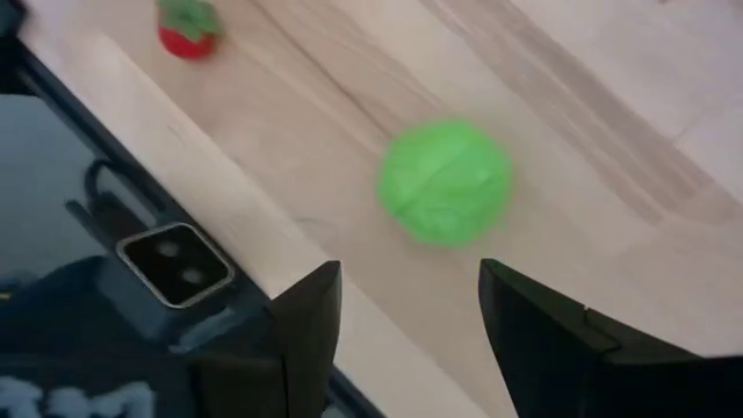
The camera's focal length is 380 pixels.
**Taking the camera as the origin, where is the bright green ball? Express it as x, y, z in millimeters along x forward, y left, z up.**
(131, -25, 10)

